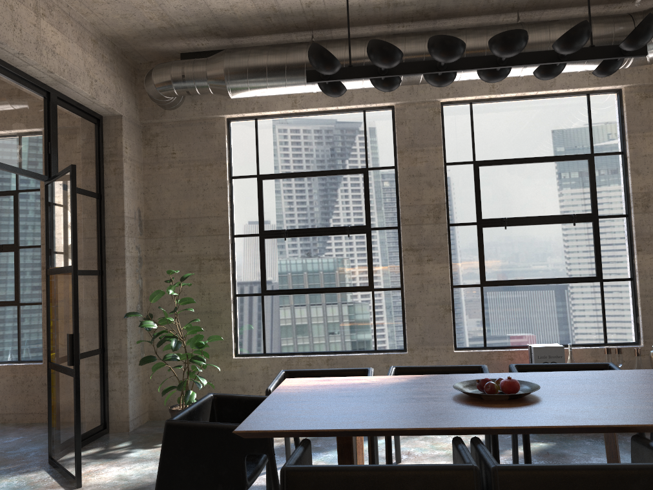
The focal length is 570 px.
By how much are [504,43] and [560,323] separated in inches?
143

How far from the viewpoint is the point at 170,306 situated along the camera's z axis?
602cm

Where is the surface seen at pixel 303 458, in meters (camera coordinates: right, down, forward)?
(-0.09, 0.86, 2.31)

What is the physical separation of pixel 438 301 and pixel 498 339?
0.70m

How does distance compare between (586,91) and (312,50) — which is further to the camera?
(586,91)

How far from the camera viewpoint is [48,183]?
4.70m

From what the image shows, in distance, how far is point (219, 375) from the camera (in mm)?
5926

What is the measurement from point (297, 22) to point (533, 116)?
2.53m

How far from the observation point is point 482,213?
580cm

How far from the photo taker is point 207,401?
132 inches

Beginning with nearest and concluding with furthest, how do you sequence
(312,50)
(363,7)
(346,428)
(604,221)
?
1. (346,428)
2. (312,50)
3. (363,7)
4. (604,221)

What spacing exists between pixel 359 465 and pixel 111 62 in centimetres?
487

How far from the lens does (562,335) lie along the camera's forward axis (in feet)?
18.5

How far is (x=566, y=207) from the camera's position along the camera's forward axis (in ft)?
18.7

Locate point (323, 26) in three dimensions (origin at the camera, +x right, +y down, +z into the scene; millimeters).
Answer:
(-31, -2080, 5449)

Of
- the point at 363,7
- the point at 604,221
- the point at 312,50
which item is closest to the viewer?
the point at 312,50

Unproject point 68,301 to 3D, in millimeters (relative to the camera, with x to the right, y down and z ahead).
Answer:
(-1913, 420, 4251)

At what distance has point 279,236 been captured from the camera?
600 cm

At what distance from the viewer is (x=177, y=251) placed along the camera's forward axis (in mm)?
6042

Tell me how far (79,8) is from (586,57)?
4080 mm

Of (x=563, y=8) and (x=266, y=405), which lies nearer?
(x=266, y=405)

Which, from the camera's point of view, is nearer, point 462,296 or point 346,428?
point 346,428

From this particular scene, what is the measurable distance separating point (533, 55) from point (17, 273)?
569cm
